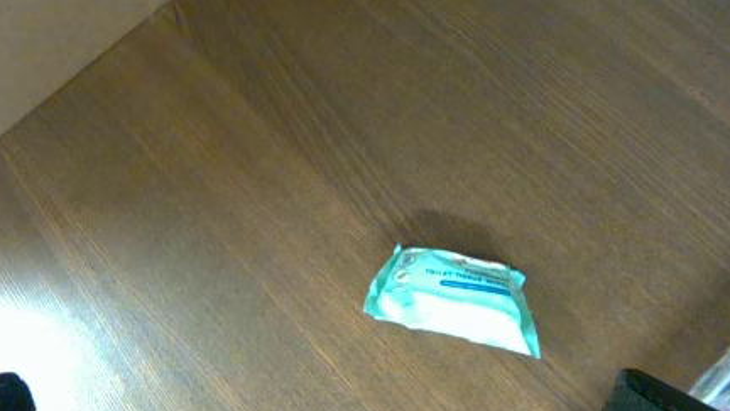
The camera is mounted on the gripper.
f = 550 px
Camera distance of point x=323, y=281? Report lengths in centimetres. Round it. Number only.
45
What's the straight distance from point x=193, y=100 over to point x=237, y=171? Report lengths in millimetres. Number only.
86
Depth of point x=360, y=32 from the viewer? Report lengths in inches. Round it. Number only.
20
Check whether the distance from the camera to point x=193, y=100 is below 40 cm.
no
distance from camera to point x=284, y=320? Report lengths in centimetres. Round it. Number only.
44
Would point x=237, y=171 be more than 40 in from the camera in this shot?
no
